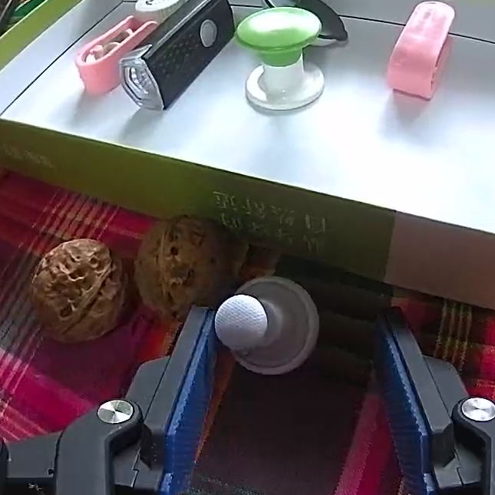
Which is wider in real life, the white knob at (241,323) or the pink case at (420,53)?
the pink case
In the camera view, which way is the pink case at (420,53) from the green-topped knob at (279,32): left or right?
right
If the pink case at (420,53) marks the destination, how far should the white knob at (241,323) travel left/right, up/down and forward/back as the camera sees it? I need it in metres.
right: 0.061m, up: 0.085m, forward: 0.070m
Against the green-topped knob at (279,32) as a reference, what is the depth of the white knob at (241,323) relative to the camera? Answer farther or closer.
closer
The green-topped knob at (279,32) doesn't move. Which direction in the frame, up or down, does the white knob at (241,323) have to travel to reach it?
up
